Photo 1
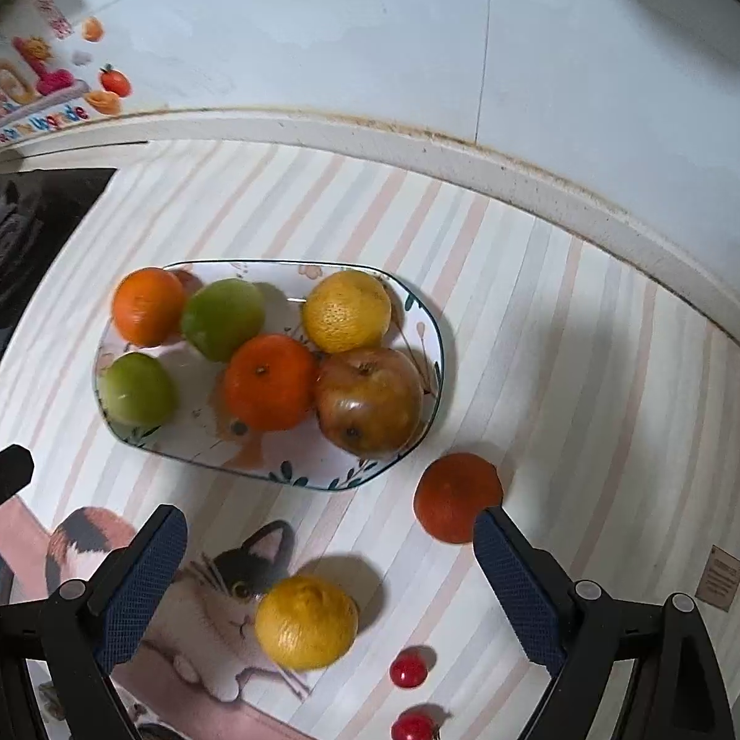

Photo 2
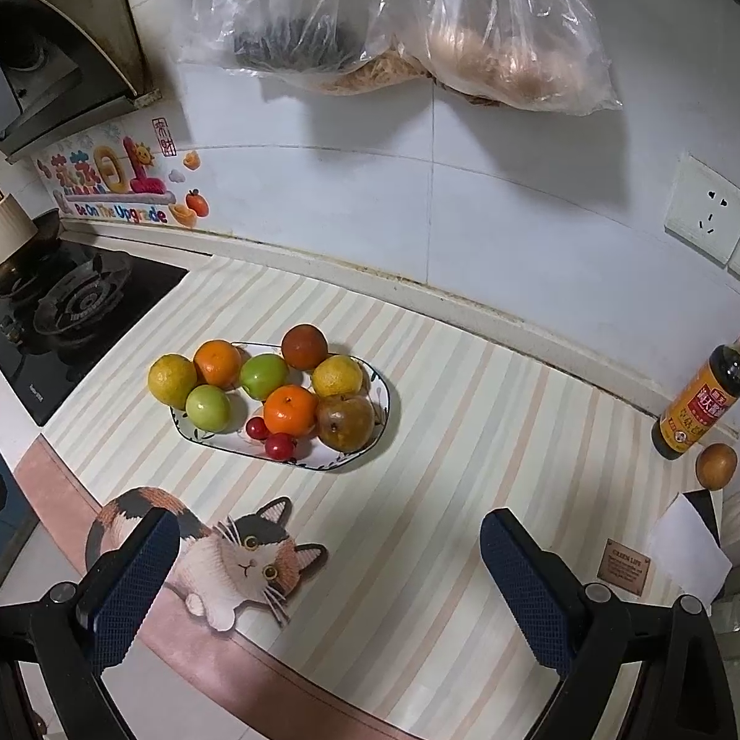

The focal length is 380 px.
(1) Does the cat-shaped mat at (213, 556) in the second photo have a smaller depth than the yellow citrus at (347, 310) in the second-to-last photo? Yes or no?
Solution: No
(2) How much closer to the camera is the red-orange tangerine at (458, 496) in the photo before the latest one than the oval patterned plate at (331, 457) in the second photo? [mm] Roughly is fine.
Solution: 222 mm
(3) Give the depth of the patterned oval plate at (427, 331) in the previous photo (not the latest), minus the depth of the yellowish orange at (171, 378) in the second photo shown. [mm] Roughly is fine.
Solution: -179 mm
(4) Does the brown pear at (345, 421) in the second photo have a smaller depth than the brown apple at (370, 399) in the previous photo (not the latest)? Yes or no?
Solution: No
